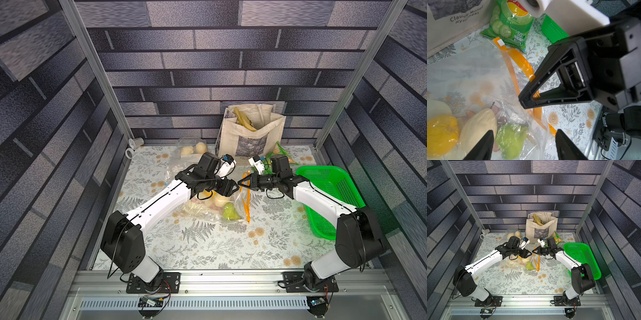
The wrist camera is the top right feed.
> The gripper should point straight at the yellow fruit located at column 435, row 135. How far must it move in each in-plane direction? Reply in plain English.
Correction is 169 mm left and 85 mm down.
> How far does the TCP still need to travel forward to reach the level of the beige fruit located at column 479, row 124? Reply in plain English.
83 mm or so.
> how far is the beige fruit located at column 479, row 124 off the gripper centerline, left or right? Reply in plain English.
Looks like 95 mm left.
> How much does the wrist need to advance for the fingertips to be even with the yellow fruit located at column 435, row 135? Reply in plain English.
Around 57 mm forward.
